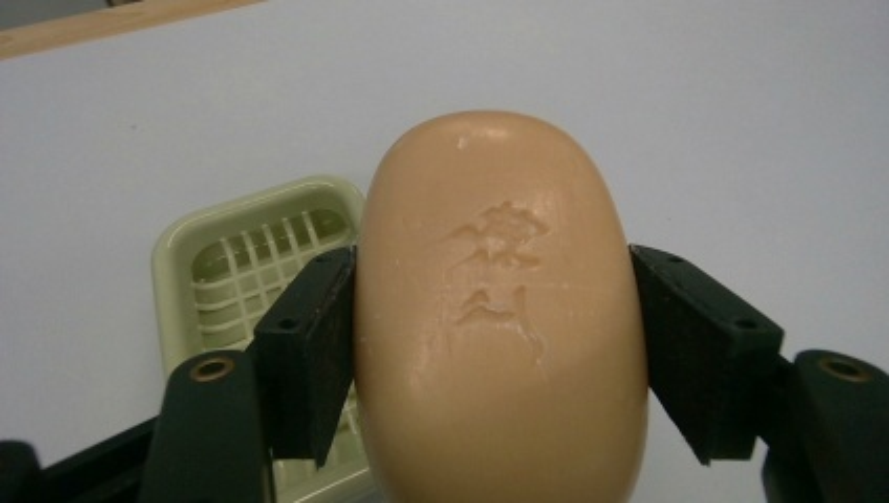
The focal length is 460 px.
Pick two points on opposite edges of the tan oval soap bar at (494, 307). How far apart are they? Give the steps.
Physical span: about 5.2 cm
Edges: (357, 307), (638, 307)
Apparent span = 638 - 357 = 281 px
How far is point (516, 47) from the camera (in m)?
0.294
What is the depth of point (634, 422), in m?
0.078
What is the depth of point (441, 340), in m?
0.075
